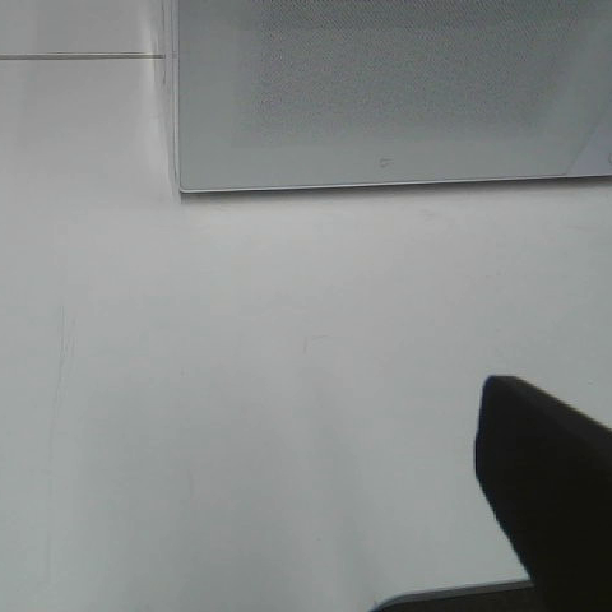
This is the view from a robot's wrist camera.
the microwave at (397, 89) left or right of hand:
right
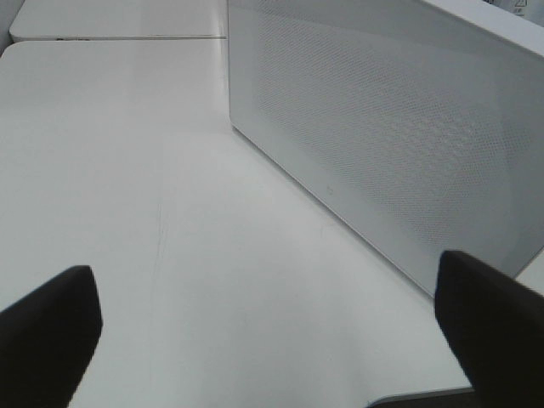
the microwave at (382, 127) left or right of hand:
right
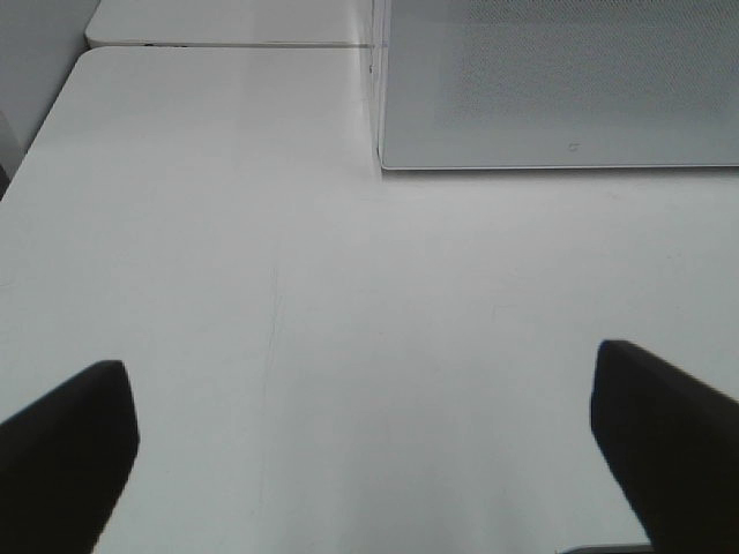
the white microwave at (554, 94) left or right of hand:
right
